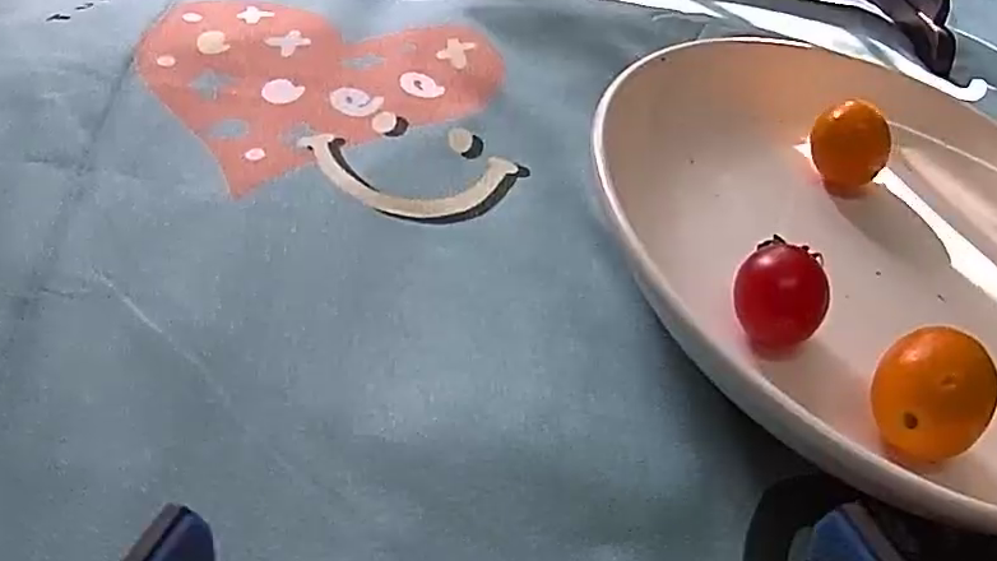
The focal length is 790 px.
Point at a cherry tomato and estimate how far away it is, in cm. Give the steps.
Location: (780, 286)
Opposite edges: (763, 244), (797, 344)
Size in pixels = sqrt((797 - 763)^2 + (344 - 244)^2) = 106 px
True size ≈ 3.1 cm
Depth = focal length * true size / size in pixels = 790 * 3.1 / 106 = 23.1 cm
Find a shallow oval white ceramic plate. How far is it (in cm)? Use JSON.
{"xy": [972, 235], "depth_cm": 30.0}
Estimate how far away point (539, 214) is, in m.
0.272
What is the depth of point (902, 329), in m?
0.248
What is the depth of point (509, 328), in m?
0.231
